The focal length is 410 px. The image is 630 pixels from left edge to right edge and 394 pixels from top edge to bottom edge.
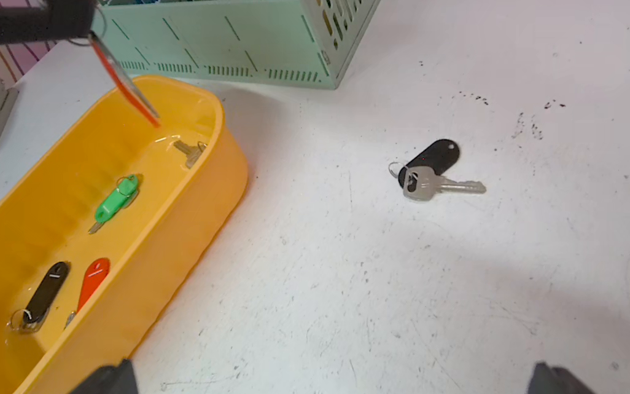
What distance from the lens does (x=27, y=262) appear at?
369 millimetres

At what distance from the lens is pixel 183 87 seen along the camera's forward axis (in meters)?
0.35

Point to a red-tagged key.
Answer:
[123, 85]

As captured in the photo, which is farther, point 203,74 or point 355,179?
point 203,74

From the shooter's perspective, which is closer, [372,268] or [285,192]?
[372,268]

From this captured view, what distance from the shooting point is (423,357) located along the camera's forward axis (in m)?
0.23

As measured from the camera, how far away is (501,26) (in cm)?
33.7

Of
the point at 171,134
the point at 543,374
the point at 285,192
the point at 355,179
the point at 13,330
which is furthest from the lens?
the point at 171,134

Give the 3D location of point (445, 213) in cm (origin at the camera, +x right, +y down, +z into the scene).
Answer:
(8.7, 0.9, 27.0)

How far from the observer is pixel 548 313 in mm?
219

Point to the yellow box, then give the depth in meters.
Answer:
(191,229), 0.302 meters

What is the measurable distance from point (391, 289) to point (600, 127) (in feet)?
0.56

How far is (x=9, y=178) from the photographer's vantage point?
49.6 centimetres

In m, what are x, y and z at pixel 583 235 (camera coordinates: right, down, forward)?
(0.155, 0.020, 0.231)

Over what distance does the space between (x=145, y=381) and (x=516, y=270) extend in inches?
9.67

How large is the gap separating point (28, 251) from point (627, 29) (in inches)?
19.99

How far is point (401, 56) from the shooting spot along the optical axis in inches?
14.28

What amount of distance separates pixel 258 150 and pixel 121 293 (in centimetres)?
15.3

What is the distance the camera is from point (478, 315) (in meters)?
0.23
